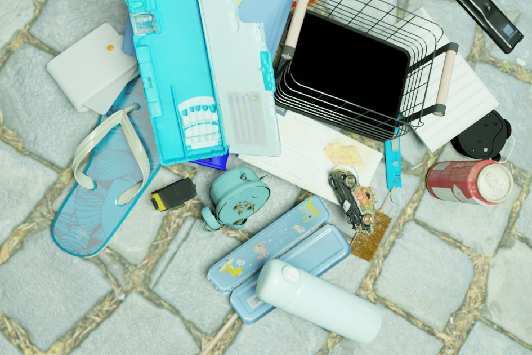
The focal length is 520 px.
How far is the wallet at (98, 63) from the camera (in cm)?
74.9
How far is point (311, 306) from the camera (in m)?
0.752
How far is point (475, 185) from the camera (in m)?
0.768
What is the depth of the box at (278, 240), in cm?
80.5
